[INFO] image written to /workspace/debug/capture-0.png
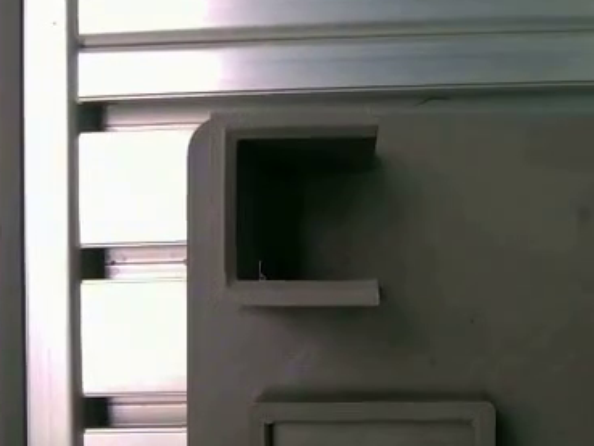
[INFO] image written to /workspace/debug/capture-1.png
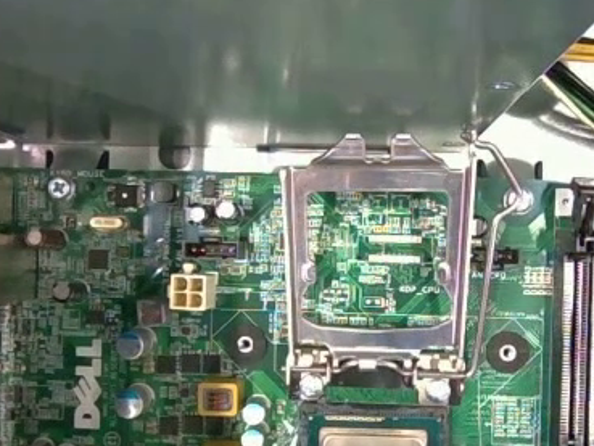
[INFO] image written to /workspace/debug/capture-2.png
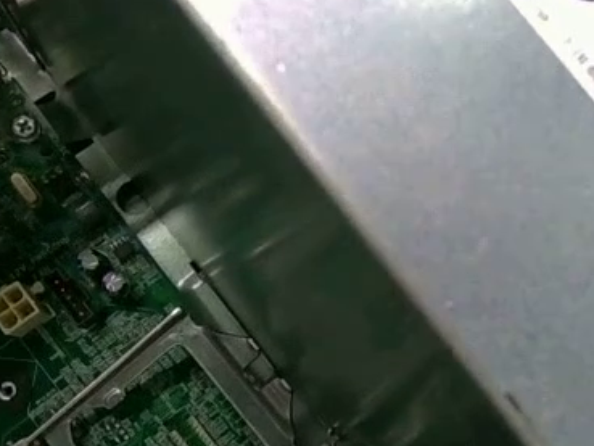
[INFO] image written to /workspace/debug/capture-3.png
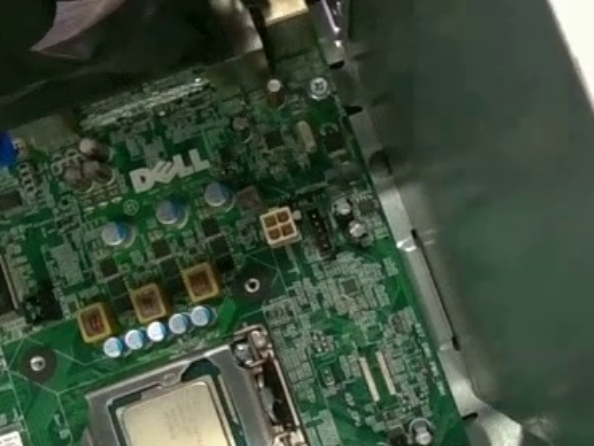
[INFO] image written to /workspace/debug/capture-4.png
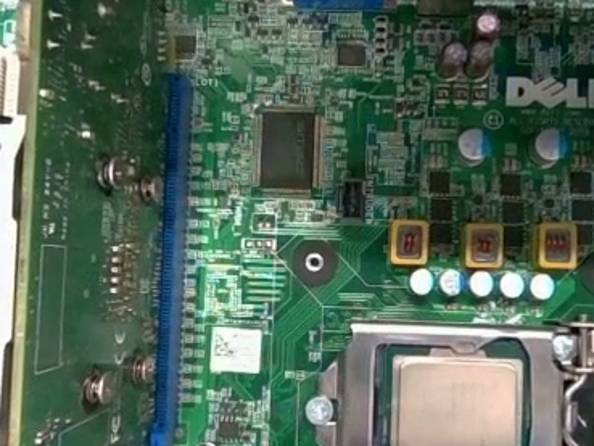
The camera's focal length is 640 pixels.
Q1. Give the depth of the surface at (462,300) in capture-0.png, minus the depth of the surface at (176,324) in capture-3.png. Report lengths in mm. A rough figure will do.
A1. -45

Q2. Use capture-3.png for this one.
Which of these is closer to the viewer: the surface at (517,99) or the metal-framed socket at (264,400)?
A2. surface at (517,99)

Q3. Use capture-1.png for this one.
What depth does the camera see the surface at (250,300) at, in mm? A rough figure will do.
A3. 185

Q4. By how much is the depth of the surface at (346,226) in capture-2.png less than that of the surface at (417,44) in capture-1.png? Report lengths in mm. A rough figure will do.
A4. 52

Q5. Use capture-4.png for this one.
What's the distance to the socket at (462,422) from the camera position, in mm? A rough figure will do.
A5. 154

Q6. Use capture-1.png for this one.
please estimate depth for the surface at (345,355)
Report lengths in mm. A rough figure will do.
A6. 175

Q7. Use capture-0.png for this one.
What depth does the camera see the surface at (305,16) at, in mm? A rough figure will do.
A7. 177

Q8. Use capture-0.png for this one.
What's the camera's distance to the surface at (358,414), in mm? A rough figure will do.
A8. 149

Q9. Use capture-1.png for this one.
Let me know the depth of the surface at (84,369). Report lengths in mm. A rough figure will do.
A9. 189

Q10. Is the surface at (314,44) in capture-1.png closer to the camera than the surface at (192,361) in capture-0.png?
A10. Yes.

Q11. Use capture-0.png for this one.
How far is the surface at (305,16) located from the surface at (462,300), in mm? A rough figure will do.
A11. 87

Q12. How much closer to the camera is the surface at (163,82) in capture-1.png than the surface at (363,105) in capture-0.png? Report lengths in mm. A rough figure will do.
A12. 51

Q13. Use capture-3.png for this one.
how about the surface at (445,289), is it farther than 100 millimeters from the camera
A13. Yes.

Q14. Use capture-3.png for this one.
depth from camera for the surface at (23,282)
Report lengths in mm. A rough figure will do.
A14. 217

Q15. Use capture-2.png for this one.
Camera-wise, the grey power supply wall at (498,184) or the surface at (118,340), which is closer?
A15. grey power supply wall at (498,184)

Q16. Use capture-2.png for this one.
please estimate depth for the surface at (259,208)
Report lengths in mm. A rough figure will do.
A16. 62

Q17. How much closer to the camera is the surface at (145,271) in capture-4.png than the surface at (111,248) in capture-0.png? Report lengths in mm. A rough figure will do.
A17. 29

